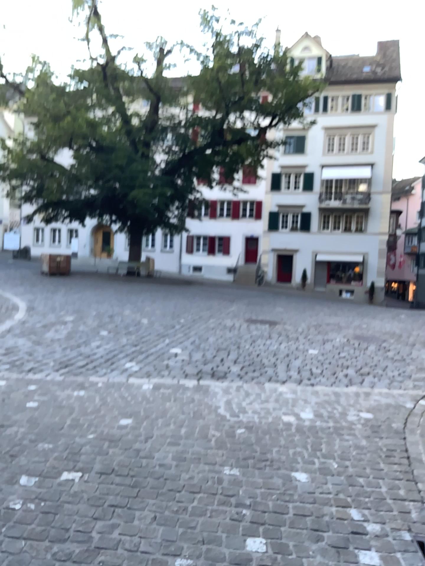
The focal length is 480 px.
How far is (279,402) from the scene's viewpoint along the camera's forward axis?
4.38 m

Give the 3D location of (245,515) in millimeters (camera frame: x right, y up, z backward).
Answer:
(177, -1240, -2477)

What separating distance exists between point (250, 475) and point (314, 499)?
0.42 m

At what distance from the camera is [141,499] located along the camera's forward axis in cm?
254

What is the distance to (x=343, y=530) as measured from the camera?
2.41 m

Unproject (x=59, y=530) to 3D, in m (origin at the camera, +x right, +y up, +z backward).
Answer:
(-0.71, -1.18, -2.22)

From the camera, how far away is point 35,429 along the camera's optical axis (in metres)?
3.37

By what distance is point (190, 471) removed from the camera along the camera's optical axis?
292 cm

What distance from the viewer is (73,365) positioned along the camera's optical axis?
16.0 ft

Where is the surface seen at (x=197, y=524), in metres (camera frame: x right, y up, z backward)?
(-0.07, -1.22, -2.35)

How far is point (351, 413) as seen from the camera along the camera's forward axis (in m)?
4.15

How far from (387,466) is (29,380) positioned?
3.07m

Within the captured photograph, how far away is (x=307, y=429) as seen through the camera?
12.4 feet

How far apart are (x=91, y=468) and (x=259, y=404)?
6.03ft

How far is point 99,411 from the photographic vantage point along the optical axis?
12.5 ft
